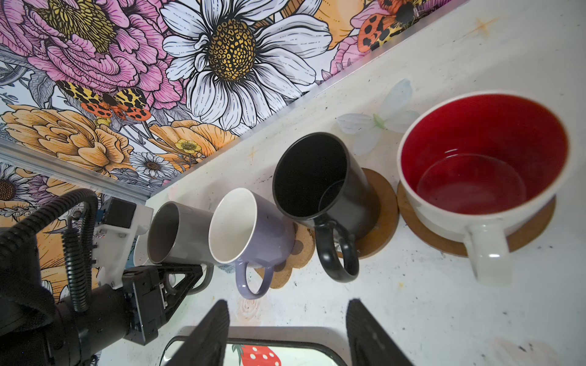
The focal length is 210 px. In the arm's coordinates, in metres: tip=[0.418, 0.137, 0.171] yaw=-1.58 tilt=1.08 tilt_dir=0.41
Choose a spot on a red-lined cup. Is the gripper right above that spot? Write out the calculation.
Red-lined cup: pixel (483, 158)
Where the gripper would land: (379, 306)
Offset right in the picture: about 0.116 m
Offset up in the picture: about 0.109 m
Picture right, in the arm's axes = (cos(yaw), sin(yaw)) = (cos(-1.58), sin(-1.58)) = (-0.009, -1.000)
Picture up, in the arm's axes = (-sin(yaw), cos(yaw)) = (1.000, -0.009)
Move = offset right * picture right + offset up * picture up = 0.116 * (-0.009, -1.000) + 0.109 * (1.000, -0.009) = (0.108, -0.117) m
Target = tip + move = (0.418, 0.137) + (0.108, -0.117) = (0.526, 0.020) m
Distance to move = sqrt(0.108^2 + (-0.117)^2) = 0.159 m
Lined up (within 0.02 m)? 0.159 >= 0.02, so no
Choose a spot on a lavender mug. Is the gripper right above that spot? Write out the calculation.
Lavender mug: pixel (251, 237)
Where the gripper would land: (379, 306)
Offset right in the picture: about -0.098 m
Offset up in the picture: about 0.064 m
Picture right, in the arm's axes = (cos(yaw), sin(yaw)) = (cos(-1.58), sin(-1.58)) = (-0.009, -1.000)
Picture up, in the arm's axes = (-sin(yaw), cos(yaw)) = (1.000, -0.009)
Move = offset right * picture right + offset up * picture up = -0.098 * (-0.009, -1.000) + 0.064 * (1.000, -0.009) = (0.065, 0.097) m
Target = tip + move = (0.418, 0.137) + (0.065, 0.097) = (0.483, 0.234) m
Distance to move = sqrt(0.065^2 + 0.097^2) = 0.117 m
Lined up (within 0.02 m)? 0.117 >= 0.02, so no
